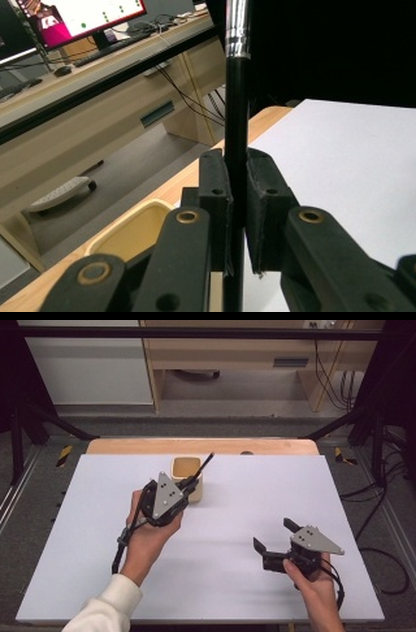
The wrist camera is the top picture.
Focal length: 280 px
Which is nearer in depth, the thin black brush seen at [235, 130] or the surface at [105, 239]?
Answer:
Should be the thin black brush seen at [235, 130].
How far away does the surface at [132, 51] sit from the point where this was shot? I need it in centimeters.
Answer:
129.7 centimeters from the camera.
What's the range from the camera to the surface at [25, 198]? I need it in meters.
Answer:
The camera is 1.256 meters from the surface at [25, 198].
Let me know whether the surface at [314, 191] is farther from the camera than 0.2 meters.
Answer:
Yep
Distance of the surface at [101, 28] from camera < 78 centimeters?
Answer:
Nope
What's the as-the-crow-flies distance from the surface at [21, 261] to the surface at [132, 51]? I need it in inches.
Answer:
About 43.4 inches.
